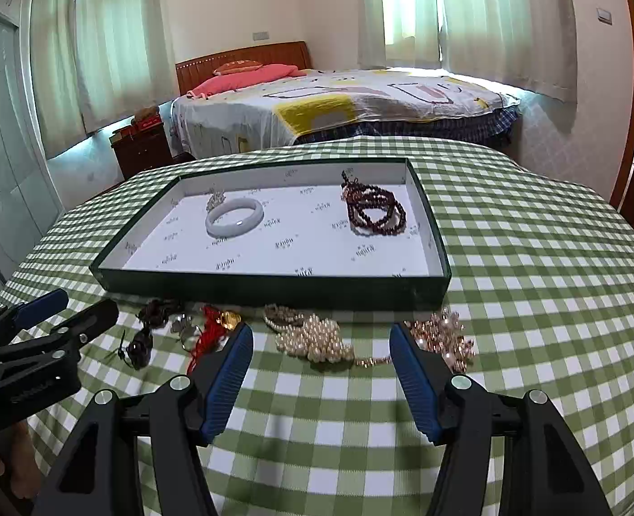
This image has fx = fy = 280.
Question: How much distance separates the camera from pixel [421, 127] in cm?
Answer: 81.2 centimeters

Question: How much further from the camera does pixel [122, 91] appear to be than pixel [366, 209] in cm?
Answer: 130.7 centimeters

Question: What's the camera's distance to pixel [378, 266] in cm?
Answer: 22.7 centimeters

